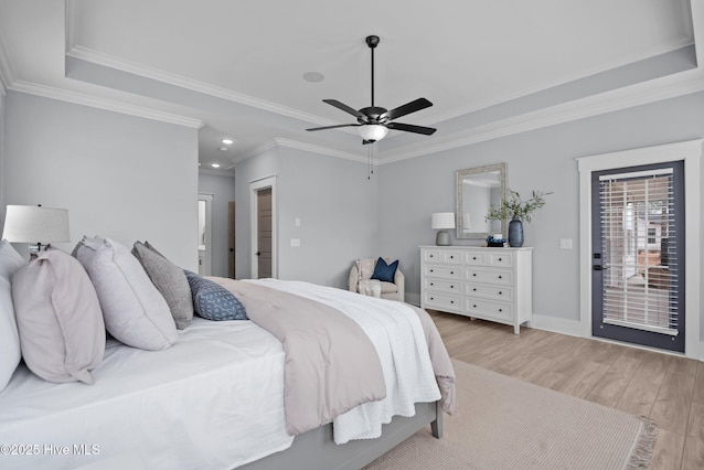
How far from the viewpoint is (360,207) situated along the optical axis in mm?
6063

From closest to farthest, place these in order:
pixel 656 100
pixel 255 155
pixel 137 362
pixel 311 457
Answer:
pixel 137 362, pixel 311 457, pixel 656 100, pixel 255 155

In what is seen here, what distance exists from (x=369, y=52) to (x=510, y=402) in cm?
316

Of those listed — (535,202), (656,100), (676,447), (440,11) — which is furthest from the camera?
(535,202)

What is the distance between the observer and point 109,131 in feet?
11.9

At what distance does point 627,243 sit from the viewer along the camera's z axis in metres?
3.62

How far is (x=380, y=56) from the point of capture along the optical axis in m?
3.29

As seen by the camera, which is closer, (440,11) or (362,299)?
(362,299)

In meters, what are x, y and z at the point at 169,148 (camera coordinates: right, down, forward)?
(-2.14, -1.01, 4.01)

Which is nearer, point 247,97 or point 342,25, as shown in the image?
point 342,25

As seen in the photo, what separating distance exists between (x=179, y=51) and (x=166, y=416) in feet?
10.7

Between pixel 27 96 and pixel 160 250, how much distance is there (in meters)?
1.86

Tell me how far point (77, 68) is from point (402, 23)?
2.98 m

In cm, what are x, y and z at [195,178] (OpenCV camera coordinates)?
(-191, -69, 418)

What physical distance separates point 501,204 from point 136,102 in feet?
14.8

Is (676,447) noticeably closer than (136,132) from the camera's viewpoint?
Yes

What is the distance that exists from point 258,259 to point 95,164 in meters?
2.73

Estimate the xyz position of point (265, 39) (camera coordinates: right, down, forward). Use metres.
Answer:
(-0.76, -1.72, 3.00)

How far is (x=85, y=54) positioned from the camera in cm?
318

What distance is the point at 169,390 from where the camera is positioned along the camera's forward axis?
3.67 feet

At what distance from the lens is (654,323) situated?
11.3 ft

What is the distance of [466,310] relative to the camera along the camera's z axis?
4.56 m

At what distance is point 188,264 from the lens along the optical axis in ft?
13.5
